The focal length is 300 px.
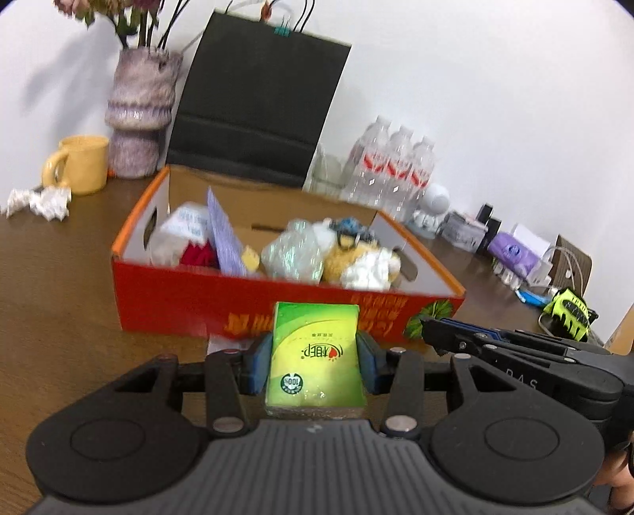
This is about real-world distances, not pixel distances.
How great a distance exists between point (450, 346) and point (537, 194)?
0.971m

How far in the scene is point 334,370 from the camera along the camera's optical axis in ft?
0.453

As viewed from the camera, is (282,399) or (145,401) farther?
(282,399)

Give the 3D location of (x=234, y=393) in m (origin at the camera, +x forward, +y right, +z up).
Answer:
(0.073, -0.022, -0.034)

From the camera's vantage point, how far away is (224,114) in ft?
1.437

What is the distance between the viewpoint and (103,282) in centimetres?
23.4

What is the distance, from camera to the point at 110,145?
42.7 cm

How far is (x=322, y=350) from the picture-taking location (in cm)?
14.6

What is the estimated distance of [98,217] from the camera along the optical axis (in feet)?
1.048

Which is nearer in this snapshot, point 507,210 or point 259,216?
point 259,216

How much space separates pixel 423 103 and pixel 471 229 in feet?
1.173

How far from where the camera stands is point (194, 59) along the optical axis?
37.3cm

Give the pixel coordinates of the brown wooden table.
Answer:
(60, 301)

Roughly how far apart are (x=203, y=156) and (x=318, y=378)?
45.4 cm

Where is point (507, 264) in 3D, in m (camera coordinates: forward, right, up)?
(0.628, 0.476, 0.003)

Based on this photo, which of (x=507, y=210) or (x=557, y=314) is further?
(x=507, y=210)

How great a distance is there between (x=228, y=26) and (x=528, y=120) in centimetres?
85.4

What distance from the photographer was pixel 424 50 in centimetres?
52.1
